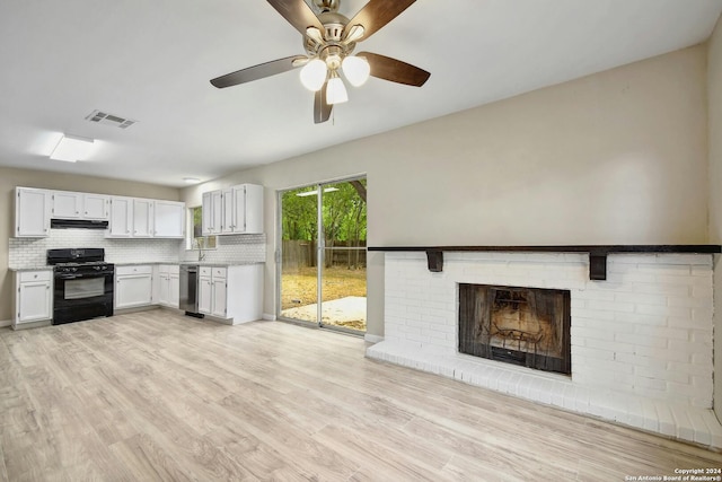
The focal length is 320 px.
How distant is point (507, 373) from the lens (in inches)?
110

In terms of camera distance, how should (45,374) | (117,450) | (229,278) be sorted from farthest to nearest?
(229,278)
(45,374)
(117,450)

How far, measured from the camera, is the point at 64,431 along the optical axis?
2141 mm

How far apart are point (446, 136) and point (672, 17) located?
1.81 meters

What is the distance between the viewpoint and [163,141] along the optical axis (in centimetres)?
423

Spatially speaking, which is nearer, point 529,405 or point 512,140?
point 529,405

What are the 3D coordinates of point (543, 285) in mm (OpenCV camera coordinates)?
(1538, 371, 2713)

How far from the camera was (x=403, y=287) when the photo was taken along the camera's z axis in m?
3.56

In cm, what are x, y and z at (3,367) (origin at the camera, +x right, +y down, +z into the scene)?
(-368, 130, 331)

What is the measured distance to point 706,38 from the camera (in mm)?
2242

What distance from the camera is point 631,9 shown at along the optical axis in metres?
1.96

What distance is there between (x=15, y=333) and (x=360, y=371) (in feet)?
17.7

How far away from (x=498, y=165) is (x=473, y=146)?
0.34 meters

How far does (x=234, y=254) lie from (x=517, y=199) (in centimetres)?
497

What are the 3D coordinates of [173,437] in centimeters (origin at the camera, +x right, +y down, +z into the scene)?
(-121, 126, 207)

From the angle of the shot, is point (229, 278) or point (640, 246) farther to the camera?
point (229, 278)

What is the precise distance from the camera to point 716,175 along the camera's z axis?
2.11 m

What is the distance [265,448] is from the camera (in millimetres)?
1957

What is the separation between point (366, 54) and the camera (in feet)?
6.19

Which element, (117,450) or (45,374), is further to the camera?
(45,374)

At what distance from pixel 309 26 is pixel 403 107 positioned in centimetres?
182

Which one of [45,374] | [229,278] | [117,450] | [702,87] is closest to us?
[117,450]

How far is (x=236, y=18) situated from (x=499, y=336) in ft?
10.8
